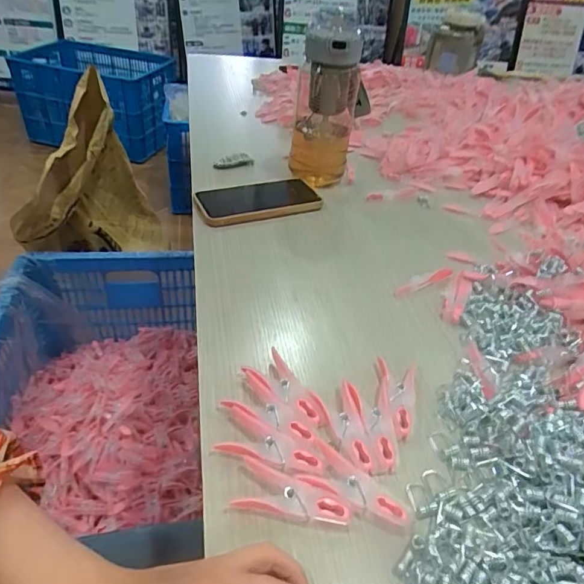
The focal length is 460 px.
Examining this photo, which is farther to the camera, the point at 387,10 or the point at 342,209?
the point at 387,10

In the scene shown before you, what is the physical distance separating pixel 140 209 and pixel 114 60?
118.4 centimetres

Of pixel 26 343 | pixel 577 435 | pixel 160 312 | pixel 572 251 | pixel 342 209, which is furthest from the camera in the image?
pixel 160 312

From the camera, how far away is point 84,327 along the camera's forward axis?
114.9 cm

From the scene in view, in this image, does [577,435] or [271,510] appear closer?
[271,510]

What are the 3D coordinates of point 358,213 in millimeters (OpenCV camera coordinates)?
(86, -102, 606)

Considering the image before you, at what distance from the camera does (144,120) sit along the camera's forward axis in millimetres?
2206

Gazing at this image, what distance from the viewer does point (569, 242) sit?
51.2 centimetres

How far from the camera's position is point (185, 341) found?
3.820 ft

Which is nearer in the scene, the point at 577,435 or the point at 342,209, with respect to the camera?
the point at 577,435

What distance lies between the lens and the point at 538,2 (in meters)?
2.308

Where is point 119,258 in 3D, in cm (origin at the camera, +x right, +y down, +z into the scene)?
(-39.2, -7.6, 104.6)

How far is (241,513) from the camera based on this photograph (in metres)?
0.300

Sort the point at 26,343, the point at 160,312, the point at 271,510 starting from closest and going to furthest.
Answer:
the point at 271,510
the point at 26,343
the point at 160,312

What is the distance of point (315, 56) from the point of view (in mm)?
560

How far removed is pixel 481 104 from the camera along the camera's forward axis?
92.7 centimetres

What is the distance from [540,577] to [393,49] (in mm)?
2579

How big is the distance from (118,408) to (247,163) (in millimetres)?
537

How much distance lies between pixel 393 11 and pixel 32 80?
71.12 inches

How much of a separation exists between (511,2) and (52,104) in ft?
7.323

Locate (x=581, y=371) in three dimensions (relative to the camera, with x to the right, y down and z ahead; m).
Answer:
(0.248, 0.069, 0.403)

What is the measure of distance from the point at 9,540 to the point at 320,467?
7.57 inches

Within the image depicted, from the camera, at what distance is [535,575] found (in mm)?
274
